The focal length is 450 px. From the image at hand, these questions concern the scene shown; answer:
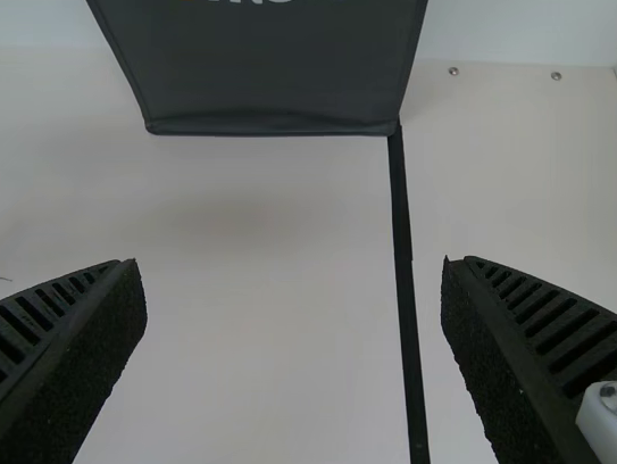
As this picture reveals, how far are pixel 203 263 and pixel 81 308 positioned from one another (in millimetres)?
378

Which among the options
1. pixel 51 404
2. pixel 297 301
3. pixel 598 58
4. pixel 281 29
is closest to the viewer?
pixel 51 404

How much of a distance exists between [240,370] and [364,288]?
145 mm

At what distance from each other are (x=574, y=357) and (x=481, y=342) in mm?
17

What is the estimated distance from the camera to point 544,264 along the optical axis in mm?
468

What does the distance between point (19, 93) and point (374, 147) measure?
0.439 meters

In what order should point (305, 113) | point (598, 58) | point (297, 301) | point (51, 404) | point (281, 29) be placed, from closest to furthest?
point (51, 404) → point (281, 29) → point (297, 301) → point (305, 113) → point (598, 58)

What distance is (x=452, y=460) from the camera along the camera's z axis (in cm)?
38.4

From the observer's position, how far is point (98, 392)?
0.091 meters

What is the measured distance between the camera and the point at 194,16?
385 millimetres

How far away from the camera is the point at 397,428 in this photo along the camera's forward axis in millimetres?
395

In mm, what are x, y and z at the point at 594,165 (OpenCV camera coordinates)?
(348, -81, 527)

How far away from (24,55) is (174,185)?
0.955ft

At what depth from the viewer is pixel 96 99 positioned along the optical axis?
55.8cm

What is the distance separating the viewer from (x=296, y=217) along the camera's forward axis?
489mm

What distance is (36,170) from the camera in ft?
1.679

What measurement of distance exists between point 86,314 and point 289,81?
0.404 meters

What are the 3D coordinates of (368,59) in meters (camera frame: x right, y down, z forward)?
(0.059, -0.167, 0.435)

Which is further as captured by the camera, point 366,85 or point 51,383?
point 366,85

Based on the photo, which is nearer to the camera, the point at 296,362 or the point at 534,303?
the point at 534,303

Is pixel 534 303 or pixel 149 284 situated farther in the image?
pixel 149 284

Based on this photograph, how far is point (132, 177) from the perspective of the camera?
1.667 ft

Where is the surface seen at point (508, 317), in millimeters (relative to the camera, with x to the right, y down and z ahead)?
(40, 17, 87)
